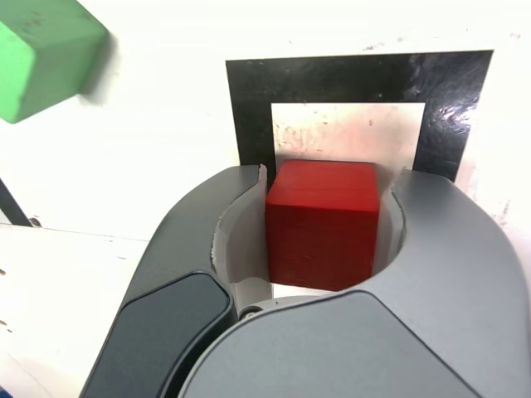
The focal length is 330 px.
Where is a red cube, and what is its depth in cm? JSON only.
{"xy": [321, 203], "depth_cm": 11.4}
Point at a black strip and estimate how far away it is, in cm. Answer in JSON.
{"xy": [445, 80], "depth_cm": 11.8}
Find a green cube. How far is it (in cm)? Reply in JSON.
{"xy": [52, 41], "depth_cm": 11.4}
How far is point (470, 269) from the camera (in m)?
0.066
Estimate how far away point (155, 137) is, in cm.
16.4
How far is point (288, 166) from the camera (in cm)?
14.3
